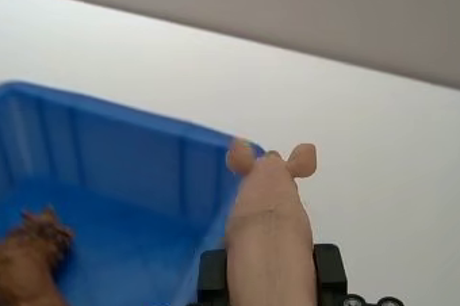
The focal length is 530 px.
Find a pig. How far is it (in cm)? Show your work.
Position in the image: (268, 237)
Edge pixels: (227, 259), (311, 259)
Size in the image = 311 - 227 = 84 px
Actual size ≈ 2.5 cm
Distance = focal length * actual size / size in the image = 530 * 2.5 / 84 = 15.8 cm
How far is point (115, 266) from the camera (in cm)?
31.3
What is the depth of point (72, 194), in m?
0.354
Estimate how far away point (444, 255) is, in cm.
34.6
